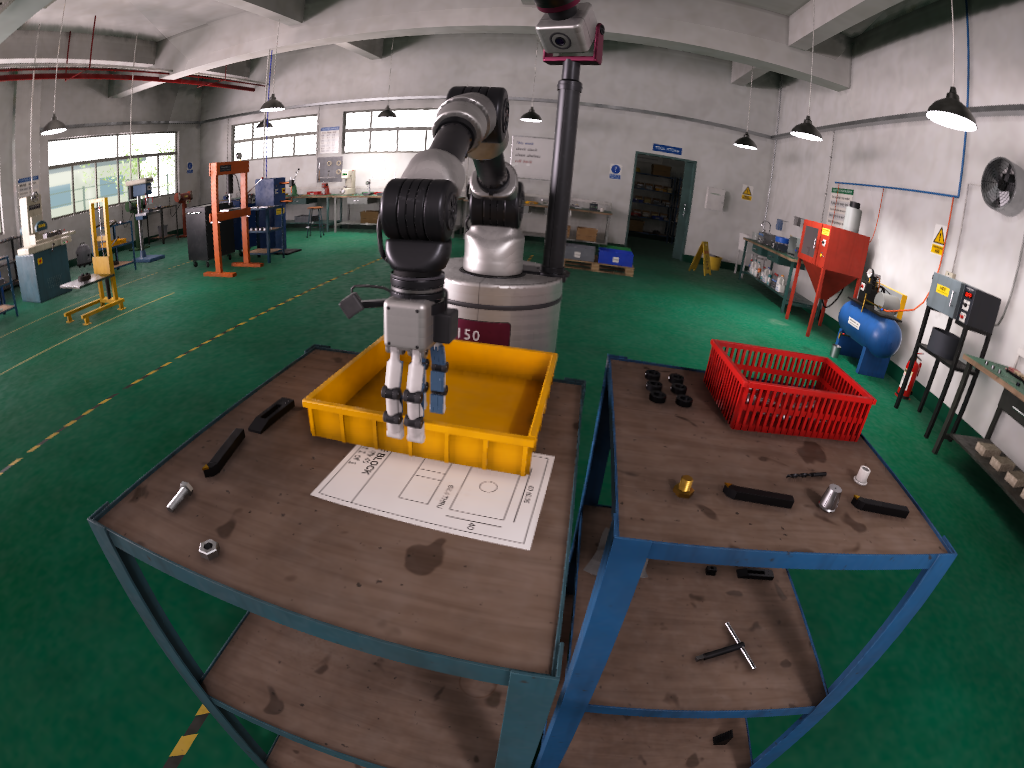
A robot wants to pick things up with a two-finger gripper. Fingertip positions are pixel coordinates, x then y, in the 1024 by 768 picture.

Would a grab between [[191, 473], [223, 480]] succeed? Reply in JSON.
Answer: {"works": false, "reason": "slips"}

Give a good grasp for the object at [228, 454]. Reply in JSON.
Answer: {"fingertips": [[210, 454], [244, 454]]}

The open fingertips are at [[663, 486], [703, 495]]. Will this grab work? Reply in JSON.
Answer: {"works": true}

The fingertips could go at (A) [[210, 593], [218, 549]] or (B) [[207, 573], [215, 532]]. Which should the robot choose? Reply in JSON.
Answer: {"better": "B", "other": "finger_hits_object"}

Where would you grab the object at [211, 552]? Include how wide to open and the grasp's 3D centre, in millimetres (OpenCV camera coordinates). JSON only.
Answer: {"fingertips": [[193, 558], [229, 545]], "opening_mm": 48, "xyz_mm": [-352, 197, 462]}

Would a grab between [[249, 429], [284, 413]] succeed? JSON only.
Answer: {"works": false, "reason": "too_narrow"}

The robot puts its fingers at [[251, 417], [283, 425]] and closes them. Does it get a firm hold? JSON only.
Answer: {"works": true}

